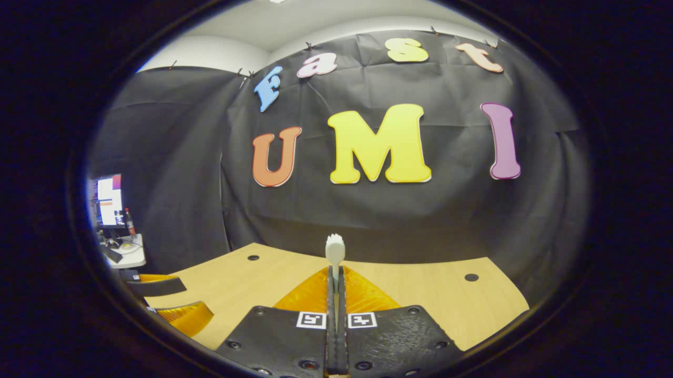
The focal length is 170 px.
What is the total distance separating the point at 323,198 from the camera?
65.5 cm

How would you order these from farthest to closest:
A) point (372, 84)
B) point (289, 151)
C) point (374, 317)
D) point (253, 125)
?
point (253, 125) → point (289, 151) → point (372, 84) → point (374, 317)

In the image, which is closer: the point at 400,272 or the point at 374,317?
the point at 374,317

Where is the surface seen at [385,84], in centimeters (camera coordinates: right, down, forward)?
(19.0, -50.6, 53.5)

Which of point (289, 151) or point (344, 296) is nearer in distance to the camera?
point (344, 296)

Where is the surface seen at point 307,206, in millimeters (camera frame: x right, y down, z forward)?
(-125, 61, 679)

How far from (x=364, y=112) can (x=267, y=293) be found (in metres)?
0.79

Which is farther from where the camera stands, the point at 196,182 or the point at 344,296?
the point at 196,182

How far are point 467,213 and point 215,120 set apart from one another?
1488 mm

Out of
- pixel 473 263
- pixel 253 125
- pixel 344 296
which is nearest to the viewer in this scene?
pixel 344 296

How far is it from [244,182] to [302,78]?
730mm

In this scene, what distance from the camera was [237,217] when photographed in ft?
2.81

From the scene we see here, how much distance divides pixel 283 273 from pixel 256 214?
1.310 ft

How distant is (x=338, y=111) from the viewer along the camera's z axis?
2.038ft

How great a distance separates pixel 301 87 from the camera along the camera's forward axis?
2.305 ft

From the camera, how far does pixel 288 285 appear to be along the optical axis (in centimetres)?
46.0

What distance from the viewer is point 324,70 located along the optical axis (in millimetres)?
642

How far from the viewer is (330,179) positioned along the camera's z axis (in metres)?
0.65

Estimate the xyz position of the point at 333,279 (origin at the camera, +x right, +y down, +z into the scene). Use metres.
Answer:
(-0.004, 0.081, 0.125)

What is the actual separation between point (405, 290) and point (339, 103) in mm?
821

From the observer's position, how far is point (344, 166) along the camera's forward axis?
2.037ft

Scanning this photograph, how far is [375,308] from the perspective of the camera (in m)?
0.08

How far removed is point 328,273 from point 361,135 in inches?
22.17
